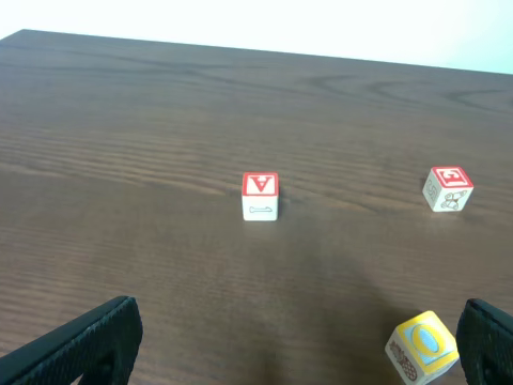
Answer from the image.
Q: For an observer way out past the cube @ x=259, y=183 and the block @ x=420, y=348, facing the camera, which would be the background object, the block @ x=420, y=348 or the cube @ x=259, y=183?
A: The block
Q: Would pushing the cube @ x=259, y=183 to the right, as seen from the camera, move it toward the block @ x=420, y=348?
A: Yes
Q: Suppose someone mistakenly exchanged the positions of the cube @ x=259, y=183 and the block @ x=420, y=348. Would the block @ x=420, y=348 end up on the left or right of the cube @ x=259, y=183 from this camera's view?
A: Left
